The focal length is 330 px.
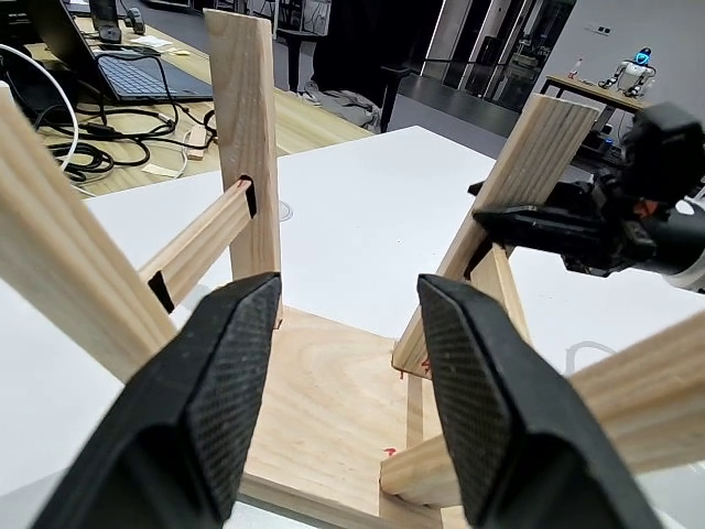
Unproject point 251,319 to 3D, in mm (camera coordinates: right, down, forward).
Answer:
(-23, 11, 76)

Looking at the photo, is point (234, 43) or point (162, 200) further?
point (162, 200)

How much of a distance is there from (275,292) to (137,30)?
1.42m

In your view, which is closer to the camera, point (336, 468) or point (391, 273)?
point (336, 468)

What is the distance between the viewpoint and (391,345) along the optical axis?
0.30m

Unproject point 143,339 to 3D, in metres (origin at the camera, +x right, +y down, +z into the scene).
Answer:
(-0.063, 0.021, 0.102)

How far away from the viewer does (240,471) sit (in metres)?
0.07

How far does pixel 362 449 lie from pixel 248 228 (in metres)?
0.17

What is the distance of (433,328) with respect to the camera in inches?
3.33

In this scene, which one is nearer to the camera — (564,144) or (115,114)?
(564,144)

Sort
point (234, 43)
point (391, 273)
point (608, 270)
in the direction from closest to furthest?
point (234, 43)
point (608, 270)
point (391, 273)

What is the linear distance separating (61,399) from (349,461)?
0.19 meters

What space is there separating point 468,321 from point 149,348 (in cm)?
9.6

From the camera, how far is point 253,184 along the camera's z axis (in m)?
0.21

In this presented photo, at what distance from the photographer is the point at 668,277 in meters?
0.24

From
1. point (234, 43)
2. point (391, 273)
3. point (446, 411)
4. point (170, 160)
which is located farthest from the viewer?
point (170, 160)

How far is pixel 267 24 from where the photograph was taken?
18.1 centimetres

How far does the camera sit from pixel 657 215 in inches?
8.28

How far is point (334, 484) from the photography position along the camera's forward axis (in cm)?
20.4

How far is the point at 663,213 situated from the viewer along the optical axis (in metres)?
0.21

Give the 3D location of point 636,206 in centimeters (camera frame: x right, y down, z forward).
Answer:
(17.6, -4.0, 20.5)

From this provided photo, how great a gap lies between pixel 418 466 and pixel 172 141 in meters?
0.58
